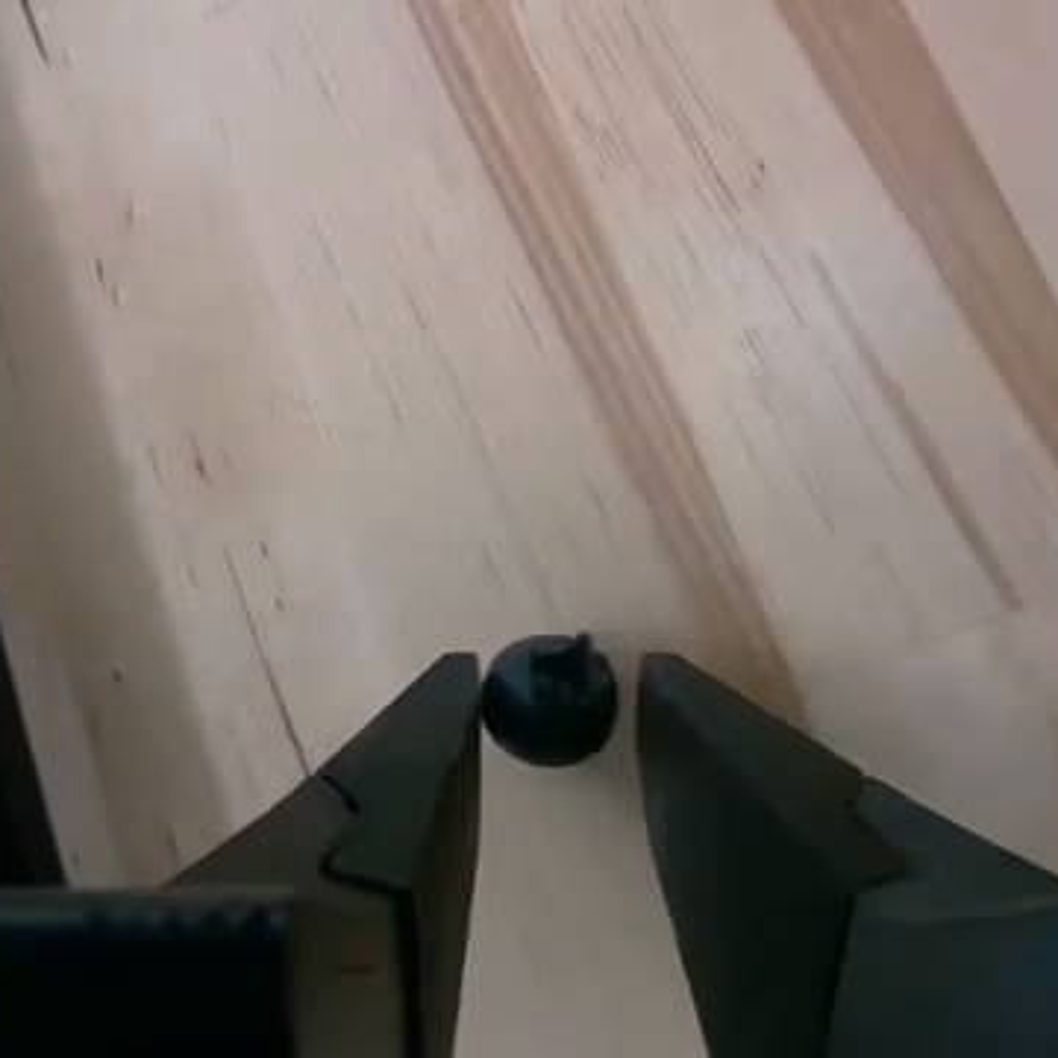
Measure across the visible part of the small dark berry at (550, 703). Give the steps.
True span ≈ 1.4 cm
Edges: (546, 635), (554, 764)
Span in the image = √((554 − 546)² + (764 − 635)²) = 129 px
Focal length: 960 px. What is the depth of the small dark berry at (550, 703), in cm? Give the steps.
Depth = focal length × true span / span in the image = 960 × 1.4 / 129 = 10.4 cm
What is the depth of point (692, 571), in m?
0.112
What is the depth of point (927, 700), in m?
0.104
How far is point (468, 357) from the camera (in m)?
0.121
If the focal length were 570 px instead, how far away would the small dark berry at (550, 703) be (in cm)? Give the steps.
Depth = focal length × true span / span in the image = 570 × 1.4 / 129 = 6.2 cm
